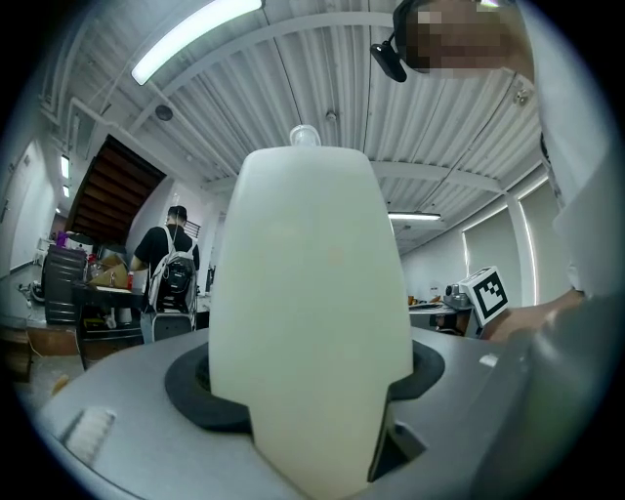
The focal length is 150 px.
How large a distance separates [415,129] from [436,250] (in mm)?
4266

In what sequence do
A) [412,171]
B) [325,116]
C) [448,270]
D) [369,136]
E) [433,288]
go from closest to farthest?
[325,116]
[369,136]
[412,171]
[448,270]
[433,288]

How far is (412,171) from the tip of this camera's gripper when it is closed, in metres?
2.45

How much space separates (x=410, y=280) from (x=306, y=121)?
20.876 feet

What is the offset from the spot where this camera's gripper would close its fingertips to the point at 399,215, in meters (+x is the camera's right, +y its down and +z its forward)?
(1.734, -0.726, 2.527)

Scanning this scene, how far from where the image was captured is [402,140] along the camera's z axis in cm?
140.8

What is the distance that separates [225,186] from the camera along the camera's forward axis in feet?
7.47

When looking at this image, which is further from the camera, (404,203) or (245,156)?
(404,203)

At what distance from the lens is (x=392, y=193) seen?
8.356 ft

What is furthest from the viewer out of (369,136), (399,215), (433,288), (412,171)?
(433,288)

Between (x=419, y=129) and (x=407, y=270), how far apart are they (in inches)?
227.35

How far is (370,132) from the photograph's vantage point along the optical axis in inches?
54.98

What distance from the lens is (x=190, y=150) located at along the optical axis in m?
1.59

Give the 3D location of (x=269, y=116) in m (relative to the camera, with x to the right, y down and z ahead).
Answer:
(-0.474, -1.464, 1.266)

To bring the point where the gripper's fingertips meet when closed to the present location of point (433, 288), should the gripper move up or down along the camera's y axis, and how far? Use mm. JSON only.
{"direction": "down", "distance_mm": 1250}

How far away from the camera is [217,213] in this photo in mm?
2738

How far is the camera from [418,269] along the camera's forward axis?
491.9 cm

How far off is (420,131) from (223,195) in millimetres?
3587

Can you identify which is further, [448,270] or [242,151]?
[448,270]

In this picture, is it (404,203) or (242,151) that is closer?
(242,151)

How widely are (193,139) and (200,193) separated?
1106 millimetres

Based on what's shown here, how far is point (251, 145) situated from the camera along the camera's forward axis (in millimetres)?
1654

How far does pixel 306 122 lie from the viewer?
1.35 m

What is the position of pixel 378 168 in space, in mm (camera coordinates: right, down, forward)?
(927, -1131, 1810)

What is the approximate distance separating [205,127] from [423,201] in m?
3.96

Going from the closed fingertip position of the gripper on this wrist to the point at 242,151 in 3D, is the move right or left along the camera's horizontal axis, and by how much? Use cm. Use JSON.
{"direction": "left", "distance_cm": 98.6}

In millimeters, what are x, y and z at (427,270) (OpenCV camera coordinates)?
(4064, 740, 4409)
